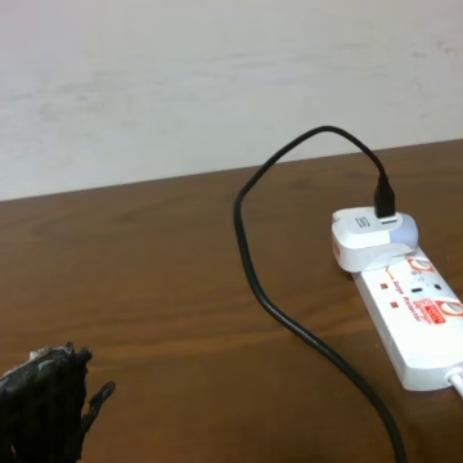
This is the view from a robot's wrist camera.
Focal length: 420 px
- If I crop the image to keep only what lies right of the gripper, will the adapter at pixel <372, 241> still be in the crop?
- Yes.
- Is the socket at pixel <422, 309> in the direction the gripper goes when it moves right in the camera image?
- Yes.
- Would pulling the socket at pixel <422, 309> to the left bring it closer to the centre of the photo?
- Yes.
